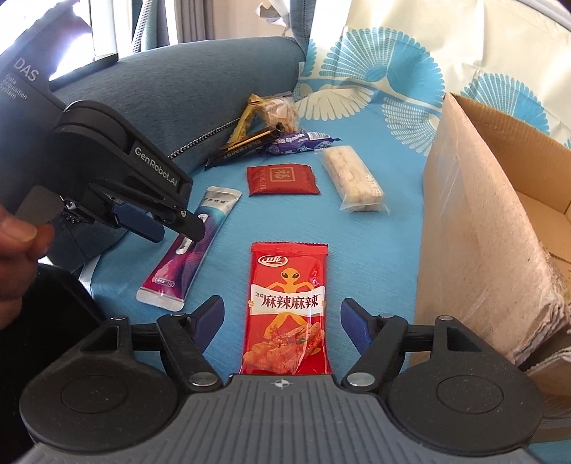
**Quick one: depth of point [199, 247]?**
It's about 22.6 centimeters away.

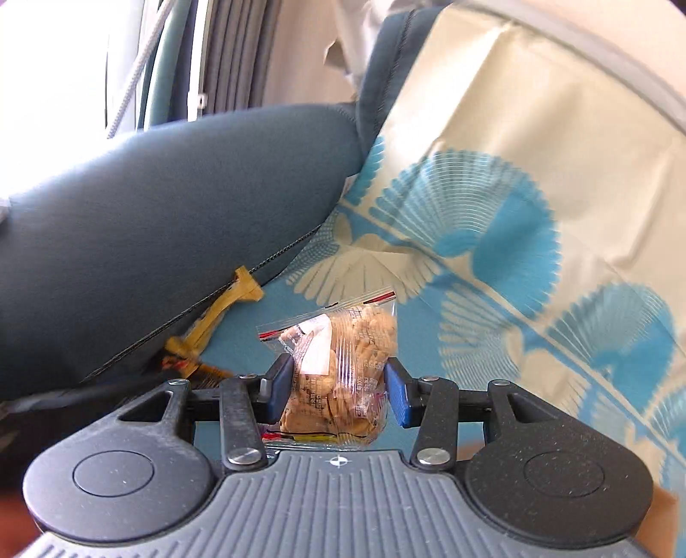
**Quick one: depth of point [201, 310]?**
It's about 30.9 centimeters away.

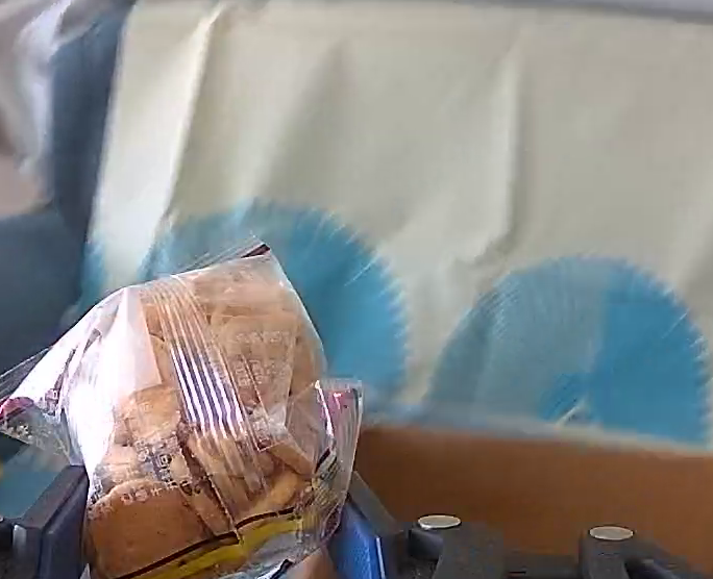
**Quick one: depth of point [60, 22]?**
It's about 77.5 centimeters away.

